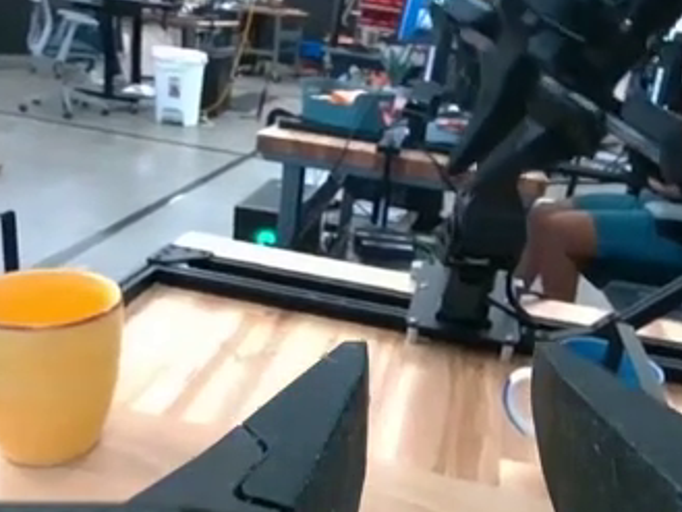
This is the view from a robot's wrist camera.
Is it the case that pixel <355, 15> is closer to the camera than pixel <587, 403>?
no
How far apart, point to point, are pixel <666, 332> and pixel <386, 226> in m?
The distance is about 1.93 meters.
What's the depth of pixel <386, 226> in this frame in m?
It's about 2.75 meters away.
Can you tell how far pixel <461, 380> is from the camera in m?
I'd estimate 0.69 meters.
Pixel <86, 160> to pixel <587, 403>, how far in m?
~4.64 meters
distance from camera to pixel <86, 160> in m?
Around 4.38 meters.
